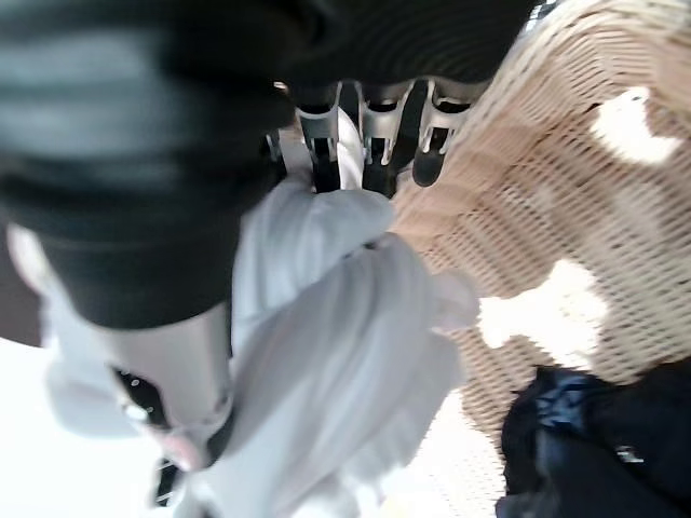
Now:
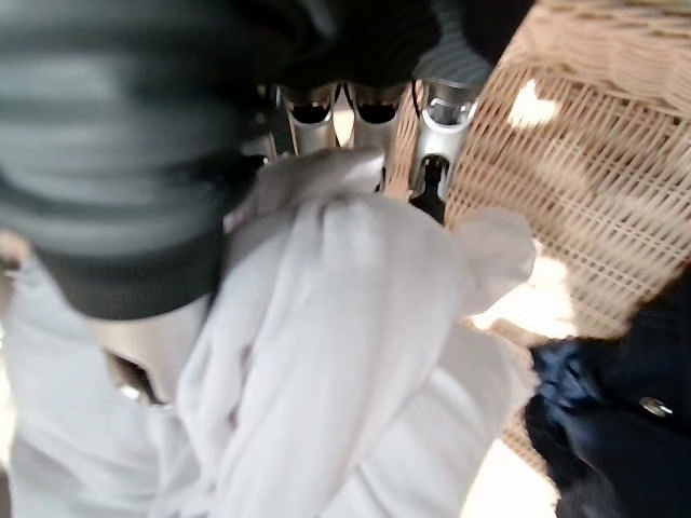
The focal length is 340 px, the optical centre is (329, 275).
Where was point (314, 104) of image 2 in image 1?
on the gripper
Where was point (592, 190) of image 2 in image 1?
[664, 244]
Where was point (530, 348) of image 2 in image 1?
[539, 366]
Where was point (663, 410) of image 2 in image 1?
[635, 458]
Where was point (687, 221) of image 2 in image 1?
out of view
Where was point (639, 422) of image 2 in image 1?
[605, 457]
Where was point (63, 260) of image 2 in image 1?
on the gripper
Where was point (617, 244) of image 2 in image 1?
[664, 303]
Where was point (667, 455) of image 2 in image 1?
[621, 495]
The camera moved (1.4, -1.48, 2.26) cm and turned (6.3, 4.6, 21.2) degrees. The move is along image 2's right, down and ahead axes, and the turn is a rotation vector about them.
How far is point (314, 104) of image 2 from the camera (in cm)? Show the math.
In image 1: it moves with the camera, so can't triangulate
Depth ≈ 9.7 cm
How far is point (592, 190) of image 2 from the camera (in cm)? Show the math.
In image 1: (664, 244)
Lens distortion: small
With the camera's turn undone = (664, 244) rotated by (-6.3, -4.6, -21.2) degrees = (585, 178)
Parallax in y = 178 - 190 = -12 px
Pixels from centre = 178 - 275 = -97 px
Depth = (focal length · move down - pixels from centre · move ahead) / parallax = (340 · (-1.48) - (-97) · 2.26) / (-12) = (-503.2 - (-219.22)) / (-12) = -283.98 / (-12) = 23.7 cm
